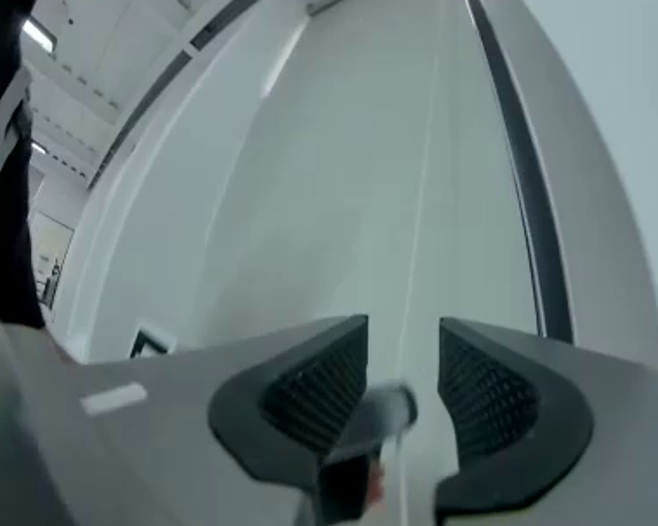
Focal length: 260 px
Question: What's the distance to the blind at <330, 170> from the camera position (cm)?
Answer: 50.5 cm

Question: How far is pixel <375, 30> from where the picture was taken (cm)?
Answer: 57.3 cm

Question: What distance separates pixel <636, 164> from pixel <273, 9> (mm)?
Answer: 1266 mm

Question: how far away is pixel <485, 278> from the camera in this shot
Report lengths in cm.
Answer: 28.7 cm

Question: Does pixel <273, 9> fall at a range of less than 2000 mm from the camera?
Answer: yes

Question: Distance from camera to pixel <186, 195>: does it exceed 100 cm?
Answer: no

